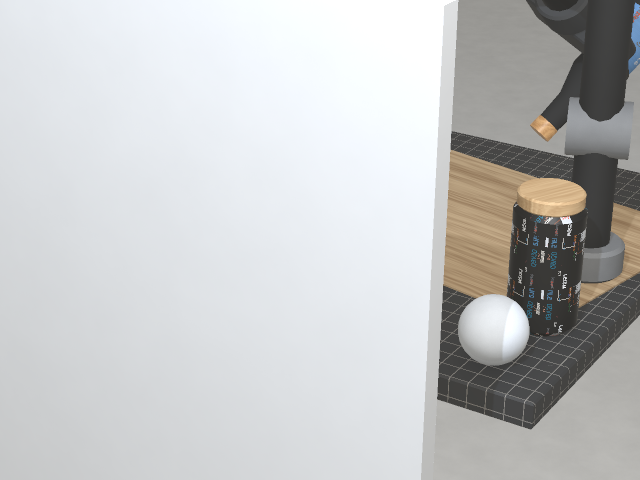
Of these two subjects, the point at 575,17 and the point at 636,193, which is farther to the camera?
the point at 636,193

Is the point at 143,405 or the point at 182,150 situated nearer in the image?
the point at 182,150

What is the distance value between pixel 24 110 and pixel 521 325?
0.489 metres

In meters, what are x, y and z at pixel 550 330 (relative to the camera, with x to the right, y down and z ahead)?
(0.223, 0.088, 1.418)

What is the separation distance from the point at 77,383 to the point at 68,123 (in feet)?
0.799

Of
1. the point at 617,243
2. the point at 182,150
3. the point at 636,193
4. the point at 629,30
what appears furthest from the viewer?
the point at 636,193

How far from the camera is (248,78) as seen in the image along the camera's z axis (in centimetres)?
106.1

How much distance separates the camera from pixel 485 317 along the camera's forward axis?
4.406ft

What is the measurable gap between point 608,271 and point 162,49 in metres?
0.627

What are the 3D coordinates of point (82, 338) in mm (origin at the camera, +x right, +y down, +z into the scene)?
(-204, 85, 1258)

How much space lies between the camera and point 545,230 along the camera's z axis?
1375 millimetres

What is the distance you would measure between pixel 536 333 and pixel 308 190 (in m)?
0.435

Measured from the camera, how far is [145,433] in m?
1.257

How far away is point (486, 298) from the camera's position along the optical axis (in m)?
1.359

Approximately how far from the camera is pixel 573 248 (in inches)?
54.65

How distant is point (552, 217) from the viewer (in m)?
1.374

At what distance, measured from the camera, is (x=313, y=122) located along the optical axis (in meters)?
1.044

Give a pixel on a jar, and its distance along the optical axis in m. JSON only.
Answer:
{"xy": [548, 253], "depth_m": 1.384}
